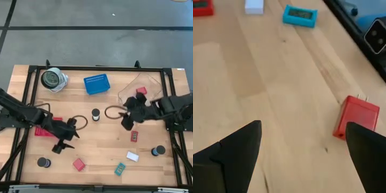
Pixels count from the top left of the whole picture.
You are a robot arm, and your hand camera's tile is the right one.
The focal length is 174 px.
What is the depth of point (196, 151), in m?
0.22
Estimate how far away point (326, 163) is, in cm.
22.3
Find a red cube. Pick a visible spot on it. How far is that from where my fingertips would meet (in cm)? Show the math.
Where the fingertips would meet: pixel (302, 128), depth ≈ 11.0 cm
Red cube: pixel (357, 116), depth ≈ 22.5 cm
Ahead = object depth - fingertip depth = 22.5 - 11.0 = 11.5 cm
Right of the fingertips ≈ 8.2 cm
Down from the fingertips ≈ 0.5 cm
Straight-line distance = sqrt(ahead^2 + right^2 + down^2) = sqrt(11.5^2 + 8.2^2 + 0.5^2) = 14.1 cm
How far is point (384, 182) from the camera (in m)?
0.07
